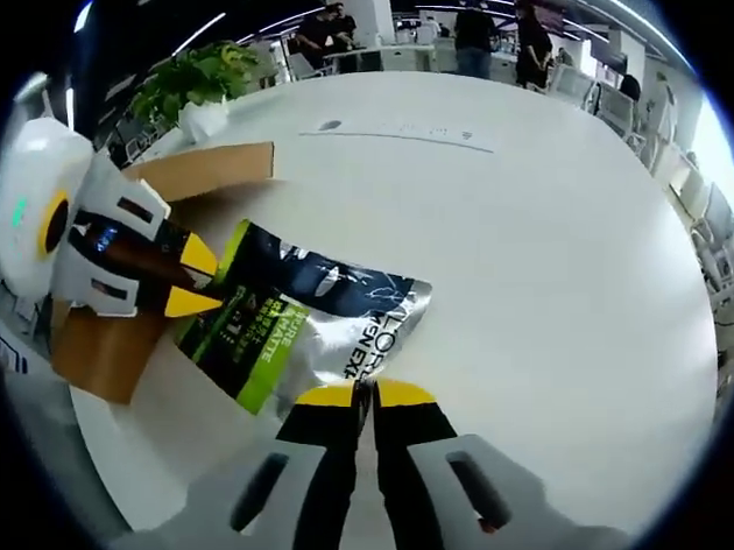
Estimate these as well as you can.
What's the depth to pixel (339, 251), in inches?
7.2 inches from the camera.
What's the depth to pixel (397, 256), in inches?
6.8 inches from the camera.
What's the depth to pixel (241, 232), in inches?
6.7 inches from the camera.
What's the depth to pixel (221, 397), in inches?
4.9 inches from the camera.
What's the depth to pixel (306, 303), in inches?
6.1 inches from the camera.
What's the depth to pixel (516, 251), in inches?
6.3 inches from the camera.
